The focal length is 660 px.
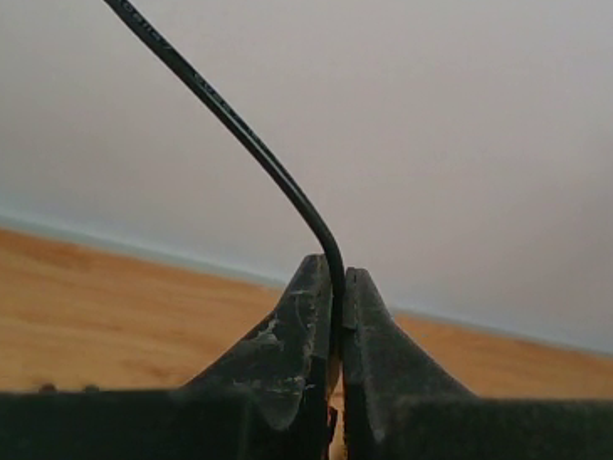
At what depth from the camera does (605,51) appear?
613 millimetres

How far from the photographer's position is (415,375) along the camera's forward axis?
0.085 m

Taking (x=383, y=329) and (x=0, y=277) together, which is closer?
(x=383, y=329)

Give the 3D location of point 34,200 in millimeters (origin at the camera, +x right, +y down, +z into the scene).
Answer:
(-273, -30, 669)

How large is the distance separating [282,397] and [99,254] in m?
0.644

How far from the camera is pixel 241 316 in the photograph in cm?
70.7

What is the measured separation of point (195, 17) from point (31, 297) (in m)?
0.297

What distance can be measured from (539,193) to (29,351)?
54.7 cm

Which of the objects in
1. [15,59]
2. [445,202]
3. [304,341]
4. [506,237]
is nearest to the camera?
[304,341]

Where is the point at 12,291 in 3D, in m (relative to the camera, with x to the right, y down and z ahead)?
(-0.268, 0.055, 0.612)

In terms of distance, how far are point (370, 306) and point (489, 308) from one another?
2.591 ft

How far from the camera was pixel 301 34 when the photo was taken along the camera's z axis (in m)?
0.571

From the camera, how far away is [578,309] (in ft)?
2.918

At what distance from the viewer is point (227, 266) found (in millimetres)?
750

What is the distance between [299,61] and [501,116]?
21.8cm

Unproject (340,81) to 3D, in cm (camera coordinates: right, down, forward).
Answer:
(3.2, -13.9, 60.8)

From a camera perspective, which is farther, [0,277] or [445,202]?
[445,202]

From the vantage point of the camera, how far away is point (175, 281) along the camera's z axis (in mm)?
702

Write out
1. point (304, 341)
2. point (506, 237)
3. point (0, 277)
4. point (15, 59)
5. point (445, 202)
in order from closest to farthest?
1. point (304, 341)
2. point (15, 59)
3. point (0, 277)
4. point (445, 202)
5. point (506, 237)

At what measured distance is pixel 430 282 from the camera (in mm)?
816

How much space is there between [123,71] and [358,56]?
21.0cm

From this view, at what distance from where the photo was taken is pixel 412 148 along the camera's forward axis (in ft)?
2.203
